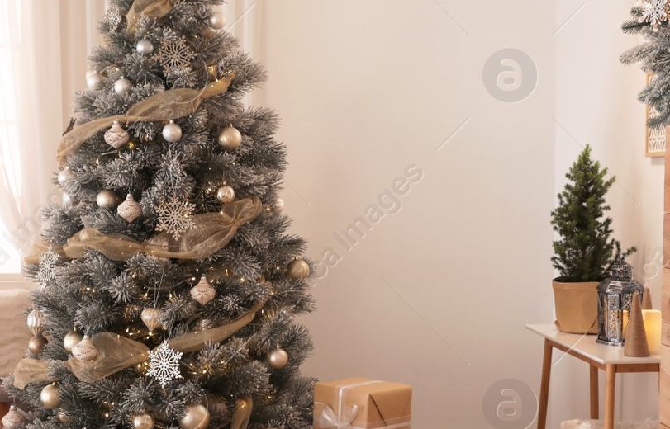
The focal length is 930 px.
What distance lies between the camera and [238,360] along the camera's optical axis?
293cm

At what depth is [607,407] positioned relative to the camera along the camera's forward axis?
2.76 metres

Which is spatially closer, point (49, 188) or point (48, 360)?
point (48, 360)

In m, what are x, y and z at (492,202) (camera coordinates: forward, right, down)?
(4.22, 0.72, -0.05)

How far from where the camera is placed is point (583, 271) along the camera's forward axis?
328 cm

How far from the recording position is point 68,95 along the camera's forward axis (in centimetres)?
405

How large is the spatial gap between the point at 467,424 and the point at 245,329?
1.64 metres

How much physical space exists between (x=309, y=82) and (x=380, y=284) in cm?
96

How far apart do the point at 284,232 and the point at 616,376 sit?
1.37 metres

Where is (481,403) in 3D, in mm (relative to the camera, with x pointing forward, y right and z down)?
(4231, 673, 873)

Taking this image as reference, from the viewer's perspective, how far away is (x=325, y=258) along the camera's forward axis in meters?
4.17

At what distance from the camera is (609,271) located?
3274 millimetres

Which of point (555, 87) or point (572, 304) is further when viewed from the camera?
point (555, 87)

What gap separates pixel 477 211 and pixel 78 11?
197 centimetres

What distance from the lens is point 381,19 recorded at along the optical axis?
13.7ft

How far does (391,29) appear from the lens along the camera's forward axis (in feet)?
13.7

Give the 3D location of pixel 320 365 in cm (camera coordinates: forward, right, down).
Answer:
(416, -6, 68)

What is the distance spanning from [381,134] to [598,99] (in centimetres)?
95

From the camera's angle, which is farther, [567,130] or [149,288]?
[567,130]

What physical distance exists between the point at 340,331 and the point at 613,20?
5.75ft

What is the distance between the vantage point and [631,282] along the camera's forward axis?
9.83 feet
